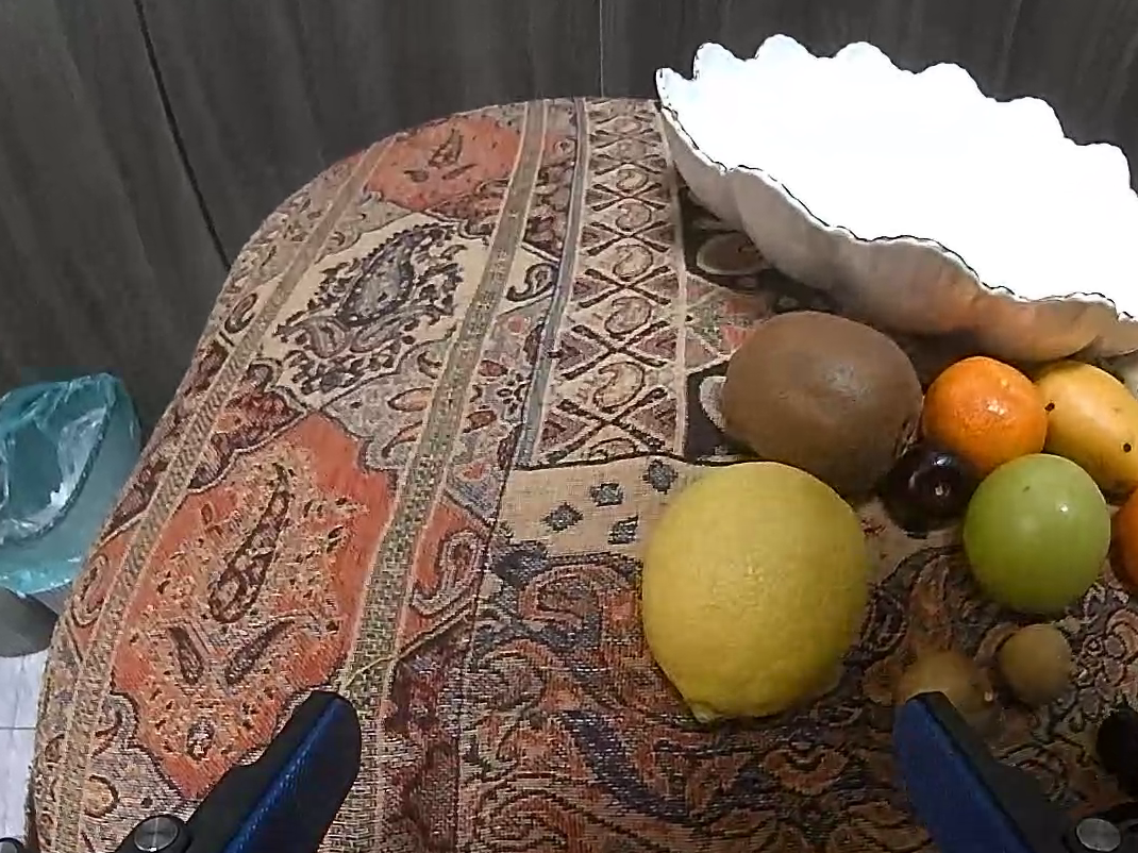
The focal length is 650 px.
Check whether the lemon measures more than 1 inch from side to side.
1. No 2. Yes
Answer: 2.
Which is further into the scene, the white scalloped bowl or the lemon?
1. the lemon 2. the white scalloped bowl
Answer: 2.
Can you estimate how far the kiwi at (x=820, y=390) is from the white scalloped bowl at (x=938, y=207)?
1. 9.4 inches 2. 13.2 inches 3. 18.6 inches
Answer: 1.
